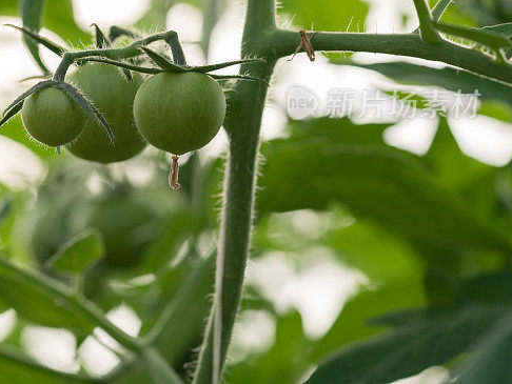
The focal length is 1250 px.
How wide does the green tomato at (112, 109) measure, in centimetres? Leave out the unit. 2.5
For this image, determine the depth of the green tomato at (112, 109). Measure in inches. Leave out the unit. 12.5
